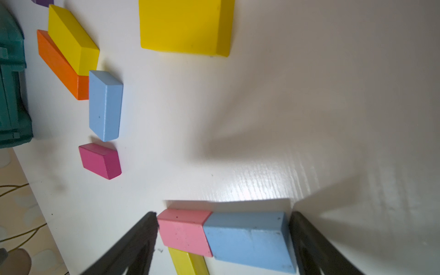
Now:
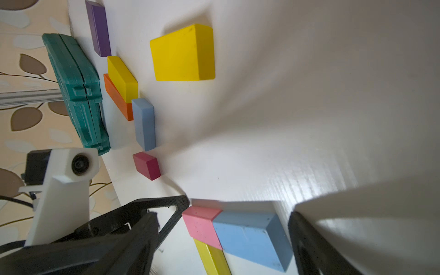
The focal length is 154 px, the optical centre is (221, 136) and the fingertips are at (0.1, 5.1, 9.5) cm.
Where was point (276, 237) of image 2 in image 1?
[285, 237]
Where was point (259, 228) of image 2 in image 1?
[271, 230]
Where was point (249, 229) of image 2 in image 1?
[257, 231]
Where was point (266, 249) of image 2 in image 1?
[276, 252]
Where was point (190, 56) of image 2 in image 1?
[210, 20]
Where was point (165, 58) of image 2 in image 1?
[162, 20]
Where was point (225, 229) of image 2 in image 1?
[221, 233]
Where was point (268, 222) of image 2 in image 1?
[280, 222]
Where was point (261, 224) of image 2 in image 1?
[273, 225]
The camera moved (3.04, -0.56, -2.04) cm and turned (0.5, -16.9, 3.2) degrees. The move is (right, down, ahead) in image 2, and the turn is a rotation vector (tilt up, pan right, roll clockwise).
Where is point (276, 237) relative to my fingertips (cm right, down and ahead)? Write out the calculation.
In image 1: (285, 237)
Lens distortion: small
Corrected for the turn = (285, 237) rotated by (-0.5, 16.9, -3.2) degrees = (356, 254)
Disparity in x = 356 - 276 = 80 px
Pixels from centre = 356 - 221 = 135 px
Depth = (focal length * move right - pixels from centre * move ahead) / disparity = (154 * 3.04 - 135 * (-2.04)) / 80 = (468.16 - (-275.4)) / 80 = 743.56 / 80 = 9.3 cm
Right of the camera ≈ 3.3 cm
Down from the camera ≈ 5.7 cm
From the fingertips = (right, down, depth) - fingertips = (3.3, 5.7, 9.3) - (0.1, 5.1, 9.5) = (3.2, 0.6, -0.2) cm
Between the fingers? maybe
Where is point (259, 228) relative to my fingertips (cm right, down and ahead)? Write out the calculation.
In image 1: (271, 230)
Lens distortion: small
Corrected for the turn = (271, 230) rotated by (-0.5, 16.9, -3.2) degrees = (336, 243)
Disparity in x = 336 - 259 = 77 px
Pixels from centre = 336 - 221 = 115 px
Depth = (focal length * move right - pixels from centre * move ahead) / disparity = (154 * 3.04 - 115 * (-2.04)) / 77 = (468.16 - (-234.6)) / 77 = 702.76 / 77 = 9.1 cm
Right of the camera ≈ 2.3 cm
Down from the camera ≈ 5.1 cm
From the fingertips = (right, down, depth) - fingertips = (2.3, 5.1, 9.1) - (0.1, 5.1, 9.5) = (2.2, 0.0, -0.4) cm
Between the fingers? maybe
